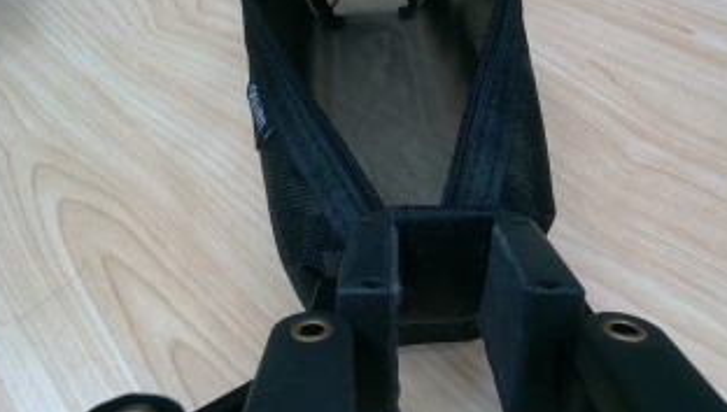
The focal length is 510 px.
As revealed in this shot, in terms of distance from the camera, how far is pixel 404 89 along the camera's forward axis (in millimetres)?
245

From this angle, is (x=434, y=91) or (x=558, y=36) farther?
(x=558, y=36)

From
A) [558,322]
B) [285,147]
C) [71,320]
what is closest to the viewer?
[558,322]

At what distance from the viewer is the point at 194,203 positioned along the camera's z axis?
207 mm

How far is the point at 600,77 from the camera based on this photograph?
9.49 inches

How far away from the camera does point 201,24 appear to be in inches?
11.47

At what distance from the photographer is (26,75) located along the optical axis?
0.272 meters

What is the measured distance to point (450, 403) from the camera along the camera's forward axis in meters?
0.149

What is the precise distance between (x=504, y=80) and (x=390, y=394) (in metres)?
0.091

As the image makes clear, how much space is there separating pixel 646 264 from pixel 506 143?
9.2cm

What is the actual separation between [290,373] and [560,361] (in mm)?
41

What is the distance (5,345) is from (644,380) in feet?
0.636

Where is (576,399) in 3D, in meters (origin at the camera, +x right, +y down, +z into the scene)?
(0.031, 0.028, 0.072)

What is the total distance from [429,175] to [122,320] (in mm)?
128

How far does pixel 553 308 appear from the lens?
0.238 feet

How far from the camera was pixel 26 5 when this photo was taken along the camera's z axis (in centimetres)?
31.8

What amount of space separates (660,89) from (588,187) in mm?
77

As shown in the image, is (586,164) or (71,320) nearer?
(71,320)

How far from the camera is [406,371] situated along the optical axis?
0.157 m

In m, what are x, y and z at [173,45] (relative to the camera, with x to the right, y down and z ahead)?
(-0.101, -0.086, 0.280)

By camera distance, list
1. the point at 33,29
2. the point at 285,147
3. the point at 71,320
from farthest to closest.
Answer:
the point at 33,29, the point at 71,320, the point at 285,147

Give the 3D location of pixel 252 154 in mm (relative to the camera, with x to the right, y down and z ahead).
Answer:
(-47, -22, 223)

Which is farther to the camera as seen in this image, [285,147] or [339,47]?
[339,47]
